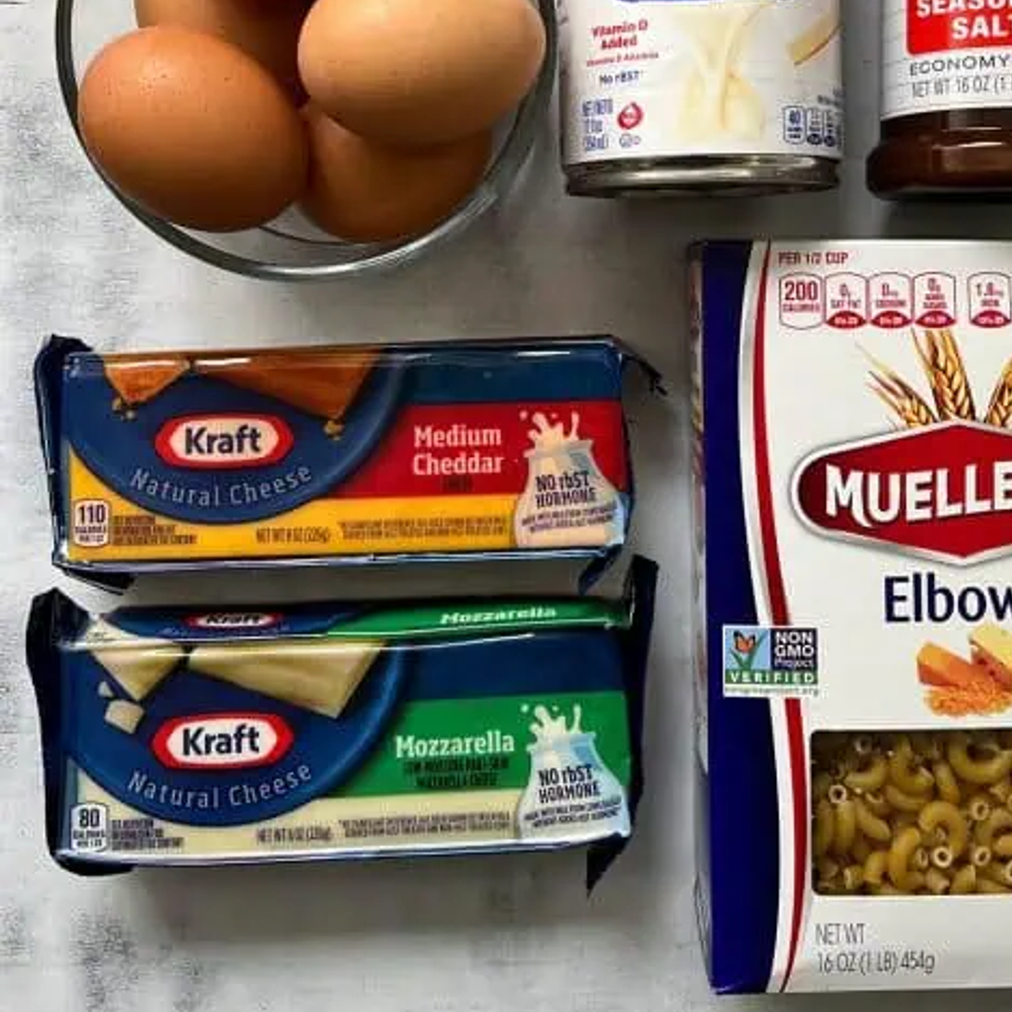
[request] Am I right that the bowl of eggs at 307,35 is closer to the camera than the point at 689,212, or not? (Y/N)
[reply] Y
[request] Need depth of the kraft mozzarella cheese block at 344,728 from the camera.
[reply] 55.6 centimeters from the camera.
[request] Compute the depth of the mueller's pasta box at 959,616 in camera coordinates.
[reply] Its depth is about 54.7 centimeters.
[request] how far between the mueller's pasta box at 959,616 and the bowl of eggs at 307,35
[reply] ~21.9 centimeters
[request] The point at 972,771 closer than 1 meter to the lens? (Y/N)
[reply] Y
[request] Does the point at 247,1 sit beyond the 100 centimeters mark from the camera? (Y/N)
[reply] N
